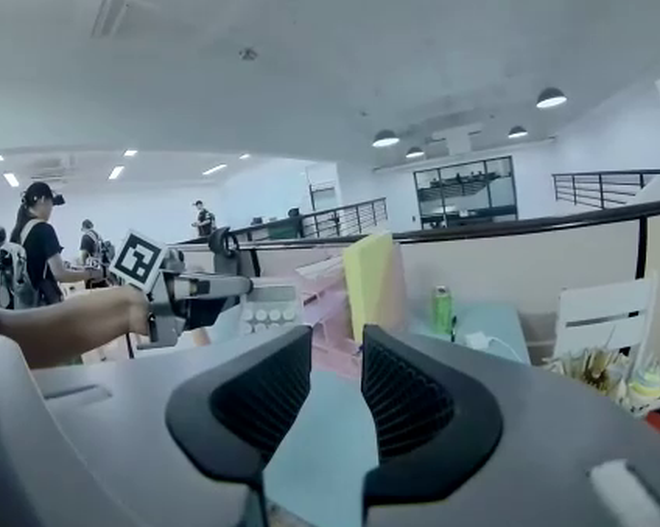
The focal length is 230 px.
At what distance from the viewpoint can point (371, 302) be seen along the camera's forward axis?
2.000 feet

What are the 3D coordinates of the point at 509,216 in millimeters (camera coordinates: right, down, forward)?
(5360, -1169, 5833)

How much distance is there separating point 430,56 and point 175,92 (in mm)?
4031

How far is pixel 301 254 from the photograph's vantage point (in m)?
1.183

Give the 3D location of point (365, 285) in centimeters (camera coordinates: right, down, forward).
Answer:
(8.6, 5.5, 58.2)

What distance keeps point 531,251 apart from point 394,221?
274.13 inches

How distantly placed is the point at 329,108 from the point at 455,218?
508.5 centimetres

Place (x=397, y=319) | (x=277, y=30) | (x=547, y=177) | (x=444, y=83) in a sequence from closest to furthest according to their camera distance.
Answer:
(x=397, y=319) → (x=277, y=30) → (x=444, y=83) → (x=547, y=177)

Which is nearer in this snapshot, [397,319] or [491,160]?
[397,319]

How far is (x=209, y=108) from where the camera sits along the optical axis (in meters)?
2.730

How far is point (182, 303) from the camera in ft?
1.014

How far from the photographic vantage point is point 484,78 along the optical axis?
3265 mm

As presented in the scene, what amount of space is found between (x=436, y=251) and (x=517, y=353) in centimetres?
45.2

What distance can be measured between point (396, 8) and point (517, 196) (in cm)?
614.4

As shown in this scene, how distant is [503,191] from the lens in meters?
5.680

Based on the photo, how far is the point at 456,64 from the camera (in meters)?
2.895

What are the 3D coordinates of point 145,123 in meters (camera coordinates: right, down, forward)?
(-2.607, -1.791, 2.377)

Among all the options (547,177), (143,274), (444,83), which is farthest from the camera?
(547,177)

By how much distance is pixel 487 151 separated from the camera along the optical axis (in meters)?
5.487

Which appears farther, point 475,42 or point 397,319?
point 475,42

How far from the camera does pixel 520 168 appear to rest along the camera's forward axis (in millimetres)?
5206

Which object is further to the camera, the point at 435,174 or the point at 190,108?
the point at 435,174

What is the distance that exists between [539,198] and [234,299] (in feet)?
26.313
